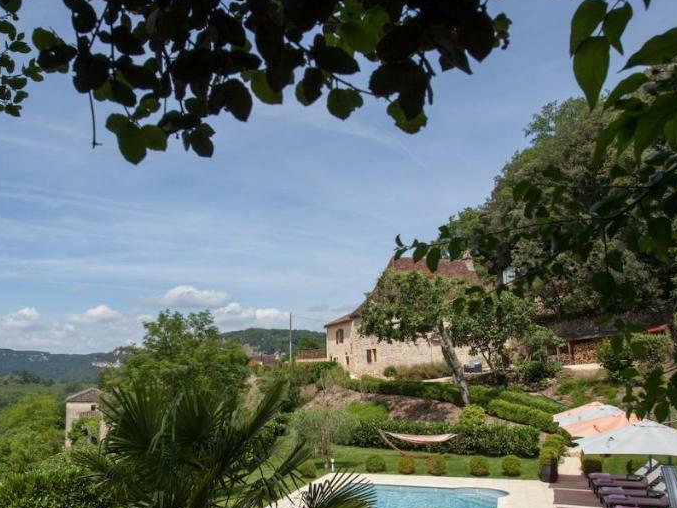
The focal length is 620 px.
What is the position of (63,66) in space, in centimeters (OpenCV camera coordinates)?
(-69, -47, 149)

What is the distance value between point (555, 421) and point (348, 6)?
1729cm

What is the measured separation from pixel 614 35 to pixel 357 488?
16.3 feet

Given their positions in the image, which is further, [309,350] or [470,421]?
[309,350]

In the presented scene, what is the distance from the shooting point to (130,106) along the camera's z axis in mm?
1547

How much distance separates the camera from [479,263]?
3062 millimetres

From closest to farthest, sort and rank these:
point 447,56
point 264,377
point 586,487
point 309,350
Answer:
point 447,56
point 586,487
point 264,377
point 309,350

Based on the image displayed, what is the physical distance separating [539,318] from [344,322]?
41.9 ft

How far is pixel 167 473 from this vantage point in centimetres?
464

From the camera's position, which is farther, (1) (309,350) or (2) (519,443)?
(1) (309,350)

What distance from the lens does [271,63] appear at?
1.37 m

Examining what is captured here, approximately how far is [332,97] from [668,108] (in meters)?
0.76

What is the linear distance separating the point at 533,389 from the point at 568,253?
2697 cm

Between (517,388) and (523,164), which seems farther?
(523,164)

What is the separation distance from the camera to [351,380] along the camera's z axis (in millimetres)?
32960

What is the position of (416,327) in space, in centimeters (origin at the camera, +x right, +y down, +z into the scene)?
(304, 304, 2575)

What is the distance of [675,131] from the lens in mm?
1283

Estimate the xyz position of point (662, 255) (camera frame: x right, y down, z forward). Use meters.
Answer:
(1.18, 0.01, 2.48)

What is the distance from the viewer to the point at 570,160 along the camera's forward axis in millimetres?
34433

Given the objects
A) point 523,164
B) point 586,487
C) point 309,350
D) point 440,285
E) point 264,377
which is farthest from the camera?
point 309,350

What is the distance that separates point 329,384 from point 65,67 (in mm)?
32295

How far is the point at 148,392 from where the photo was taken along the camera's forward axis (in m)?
4.85

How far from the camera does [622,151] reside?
138cm
